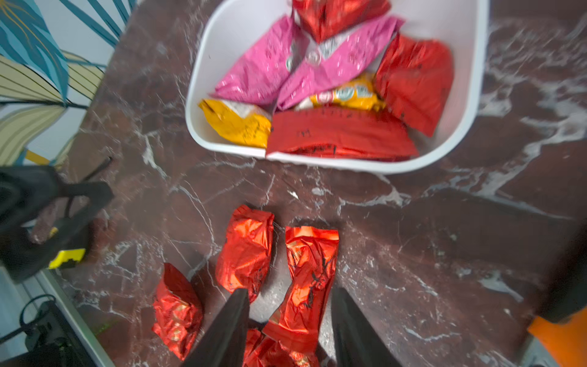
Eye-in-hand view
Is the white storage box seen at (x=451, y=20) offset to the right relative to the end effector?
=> Yes
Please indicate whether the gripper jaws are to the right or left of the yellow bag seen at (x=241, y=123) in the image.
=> Right
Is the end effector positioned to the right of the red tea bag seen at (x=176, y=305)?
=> Yes
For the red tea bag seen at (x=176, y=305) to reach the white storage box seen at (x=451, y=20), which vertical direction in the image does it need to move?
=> Up
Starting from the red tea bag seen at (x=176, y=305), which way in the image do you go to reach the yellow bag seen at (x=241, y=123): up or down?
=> Up
